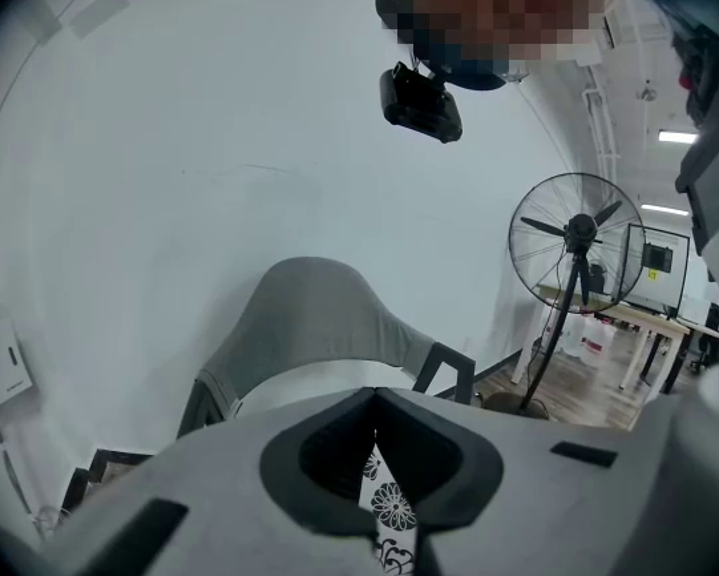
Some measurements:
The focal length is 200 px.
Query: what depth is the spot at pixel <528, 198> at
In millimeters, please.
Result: I'd estimate 935 millimeters.
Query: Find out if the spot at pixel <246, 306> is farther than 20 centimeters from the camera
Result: yes
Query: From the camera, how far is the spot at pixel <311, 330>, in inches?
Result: 19.3 inches.
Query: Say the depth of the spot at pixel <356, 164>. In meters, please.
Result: It's about 0.548 meters away.
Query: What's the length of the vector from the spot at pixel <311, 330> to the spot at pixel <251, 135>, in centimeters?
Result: The distance is about 52.5 centimeters.
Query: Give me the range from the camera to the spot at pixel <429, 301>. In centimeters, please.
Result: About 80.5 centimeters.
